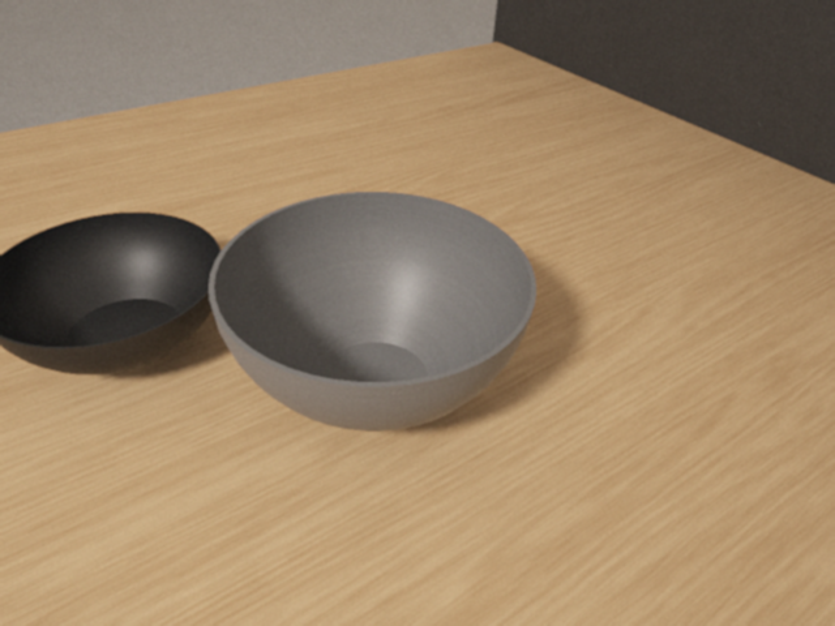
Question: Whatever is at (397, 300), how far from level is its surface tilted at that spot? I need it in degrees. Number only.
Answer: 45

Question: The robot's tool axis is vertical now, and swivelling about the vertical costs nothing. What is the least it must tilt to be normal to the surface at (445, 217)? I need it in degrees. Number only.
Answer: 85

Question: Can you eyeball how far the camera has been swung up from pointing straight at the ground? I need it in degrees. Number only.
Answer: 50

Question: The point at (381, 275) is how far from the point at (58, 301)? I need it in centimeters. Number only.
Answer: 24

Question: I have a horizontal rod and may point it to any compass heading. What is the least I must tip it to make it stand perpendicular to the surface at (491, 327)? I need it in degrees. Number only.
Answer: 33

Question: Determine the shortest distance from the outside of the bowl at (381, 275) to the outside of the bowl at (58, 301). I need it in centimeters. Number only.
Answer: 2

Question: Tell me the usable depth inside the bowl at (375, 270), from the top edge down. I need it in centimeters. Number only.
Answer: 9

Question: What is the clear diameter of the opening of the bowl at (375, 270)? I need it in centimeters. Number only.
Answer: 19

